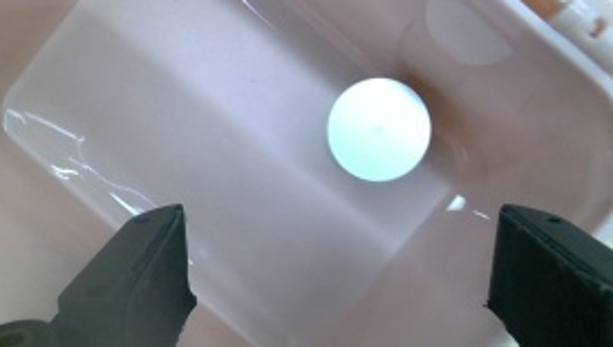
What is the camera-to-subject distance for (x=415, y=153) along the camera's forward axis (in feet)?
0.623

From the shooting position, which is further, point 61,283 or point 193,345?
point 193,345

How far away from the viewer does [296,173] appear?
24.7cm

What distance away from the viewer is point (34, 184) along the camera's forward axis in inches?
9.07

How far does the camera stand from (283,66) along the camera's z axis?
247 millimetres

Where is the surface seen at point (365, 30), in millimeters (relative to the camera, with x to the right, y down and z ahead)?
(29, -70, 245)

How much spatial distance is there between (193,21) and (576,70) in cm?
18.3

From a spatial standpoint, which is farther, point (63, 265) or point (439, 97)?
point (439, 97)

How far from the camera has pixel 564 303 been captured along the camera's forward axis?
0.078 m

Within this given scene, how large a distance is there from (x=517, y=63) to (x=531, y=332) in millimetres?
83

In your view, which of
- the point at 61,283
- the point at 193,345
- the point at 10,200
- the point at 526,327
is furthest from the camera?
the point at 193,345

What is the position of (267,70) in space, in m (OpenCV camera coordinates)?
(-0.020, -0.051, 0.247)

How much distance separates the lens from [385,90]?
191 millimetres

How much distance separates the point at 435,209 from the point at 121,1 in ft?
0.621

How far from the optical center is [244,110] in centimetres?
24.7

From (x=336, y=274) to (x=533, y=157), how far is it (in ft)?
0.373

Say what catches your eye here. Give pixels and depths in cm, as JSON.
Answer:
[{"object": "white-capped bottle", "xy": [379, 130], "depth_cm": 19.1}]

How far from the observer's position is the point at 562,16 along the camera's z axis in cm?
11.9
